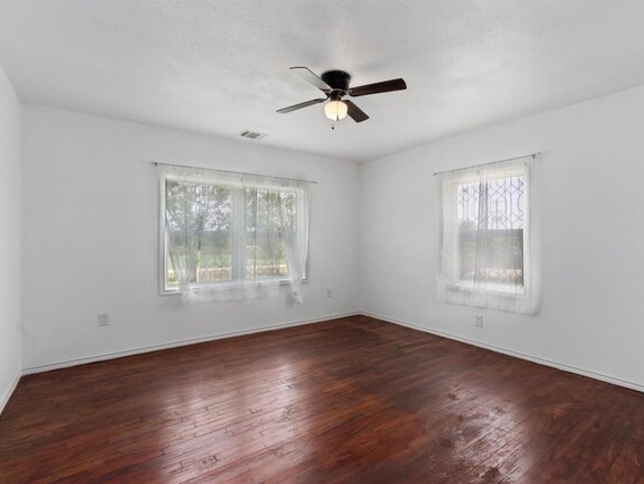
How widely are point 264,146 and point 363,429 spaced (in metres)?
3.80

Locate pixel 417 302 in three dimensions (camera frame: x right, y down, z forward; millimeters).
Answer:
(1375, 865, 4845)

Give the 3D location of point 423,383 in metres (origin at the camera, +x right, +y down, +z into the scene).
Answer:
(0.92, 1.28, 3.04)

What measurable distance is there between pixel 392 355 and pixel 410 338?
0.73m

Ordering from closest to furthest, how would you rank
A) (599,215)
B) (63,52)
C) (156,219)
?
(63,52), (599,215), (156,219)

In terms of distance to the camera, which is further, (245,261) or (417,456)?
(245,261)

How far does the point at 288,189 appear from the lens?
5.03 meters

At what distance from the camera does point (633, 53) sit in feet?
7.73

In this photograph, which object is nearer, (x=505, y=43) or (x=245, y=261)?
(x=505, y=43)

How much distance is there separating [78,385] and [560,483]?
3663 mm

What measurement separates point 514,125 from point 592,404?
2810mm

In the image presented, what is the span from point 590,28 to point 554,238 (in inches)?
77.2

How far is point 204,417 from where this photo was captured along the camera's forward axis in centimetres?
249

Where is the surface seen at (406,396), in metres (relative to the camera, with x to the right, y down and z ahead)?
(0.71, 1.28, 2.79)

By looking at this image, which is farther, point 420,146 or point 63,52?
point 420,146

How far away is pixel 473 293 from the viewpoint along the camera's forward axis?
4.07m

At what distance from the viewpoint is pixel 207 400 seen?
9.02 ft

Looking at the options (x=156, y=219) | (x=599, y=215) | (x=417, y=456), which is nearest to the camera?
(x=417, y=456)

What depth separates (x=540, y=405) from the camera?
8.55 ft

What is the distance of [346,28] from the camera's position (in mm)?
2121

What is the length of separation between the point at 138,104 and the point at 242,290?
2.45 metres

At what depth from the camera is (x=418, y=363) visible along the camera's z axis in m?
3.54

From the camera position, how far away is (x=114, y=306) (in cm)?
380
